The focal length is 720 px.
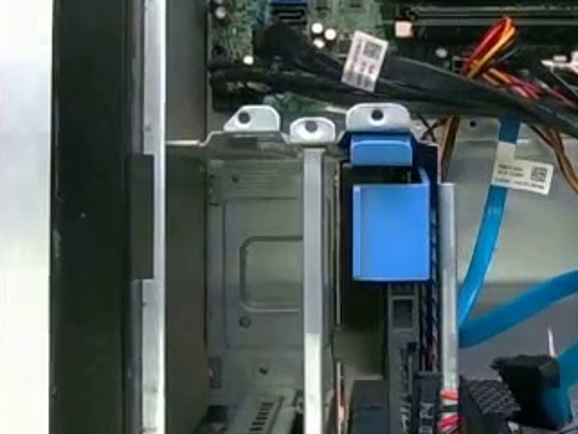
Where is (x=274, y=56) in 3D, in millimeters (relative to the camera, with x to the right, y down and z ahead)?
(-6, -66, 294)

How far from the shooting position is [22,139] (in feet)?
1.206

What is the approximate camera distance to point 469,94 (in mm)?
256

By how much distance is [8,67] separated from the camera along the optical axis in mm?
366

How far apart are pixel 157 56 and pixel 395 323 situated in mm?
96

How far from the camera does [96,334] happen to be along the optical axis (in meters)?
0.187

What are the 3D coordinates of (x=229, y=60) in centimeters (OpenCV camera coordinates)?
(-2.5, -6.8, 30.9)

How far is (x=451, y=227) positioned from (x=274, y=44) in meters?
0.124

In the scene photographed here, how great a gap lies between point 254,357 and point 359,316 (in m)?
0.165

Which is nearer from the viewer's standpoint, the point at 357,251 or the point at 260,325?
the point at 357,251

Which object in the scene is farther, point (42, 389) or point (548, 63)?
point (42, 389)

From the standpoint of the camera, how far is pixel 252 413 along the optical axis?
0.329 meters

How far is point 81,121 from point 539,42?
221mm

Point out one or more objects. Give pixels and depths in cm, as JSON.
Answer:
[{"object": "disk", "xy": [389, 233], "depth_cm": 19.4}]

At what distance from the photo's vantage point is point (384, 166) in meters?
0.194

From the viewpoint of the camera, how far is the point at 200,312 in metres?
0.339

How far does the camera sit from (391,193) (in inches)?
7.61
